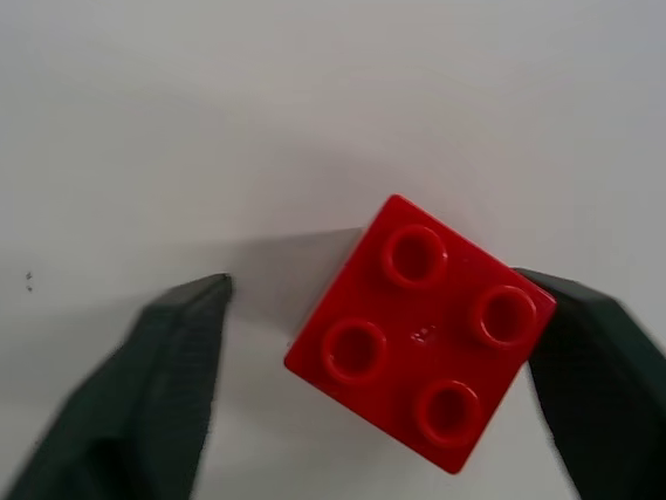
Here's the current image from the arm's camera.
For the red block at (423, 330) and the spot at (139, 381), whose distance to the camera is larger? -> The red block at (423, 330).
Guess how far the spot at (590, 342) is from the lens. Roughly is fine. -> 7cm.
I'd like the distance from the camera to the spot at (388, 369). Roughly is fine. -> 8cm.
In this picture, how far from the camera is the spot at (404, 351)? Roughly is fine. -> 8cm.
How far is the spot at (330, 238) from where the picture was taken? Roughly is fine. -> 11cm.
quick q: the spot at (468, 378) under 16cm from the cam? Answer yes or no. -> Yes.
